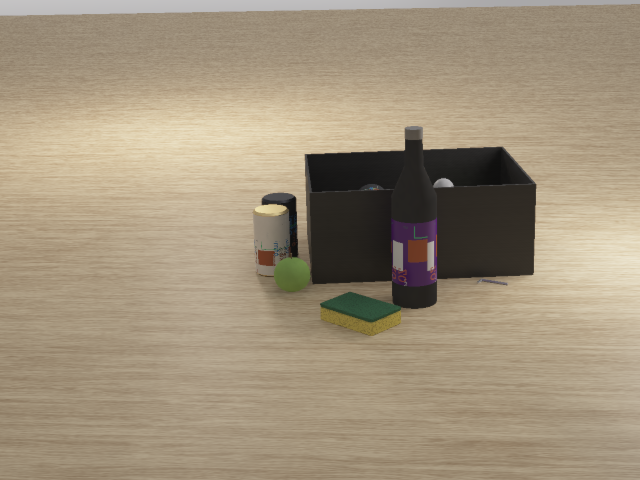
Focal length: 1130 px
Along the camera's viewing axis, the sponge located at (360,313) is 6 ft out.
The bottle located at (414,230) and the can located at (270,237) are 1 ft apart.
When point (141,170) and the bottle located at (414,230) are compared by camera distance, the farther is point (141,170).
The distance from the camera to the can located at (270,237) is 7 ft.
